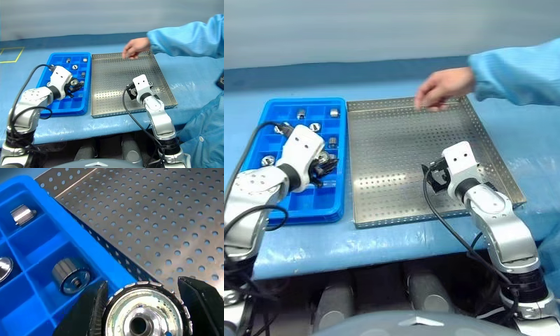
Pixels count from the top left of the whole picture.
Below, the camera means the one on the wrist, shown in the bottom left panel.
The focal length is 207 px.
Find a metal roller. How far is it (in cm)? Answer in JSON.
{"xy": [143, 326], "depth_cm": 8.0}
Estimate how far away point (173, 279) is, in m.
0.22
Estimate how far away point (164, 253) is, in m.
0.24
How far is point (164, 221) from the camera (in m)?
0.27
